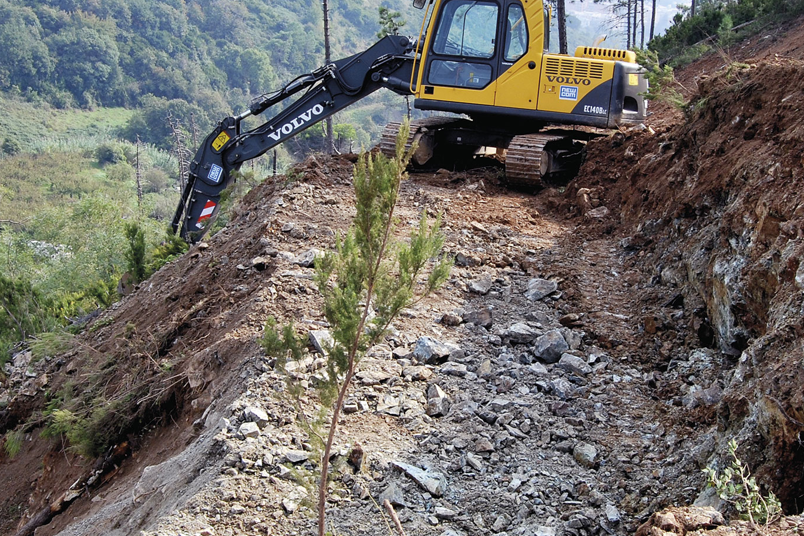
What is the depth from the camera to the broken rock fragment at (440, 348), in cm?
654.3
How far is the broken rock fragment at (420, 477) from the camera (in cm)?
507.4
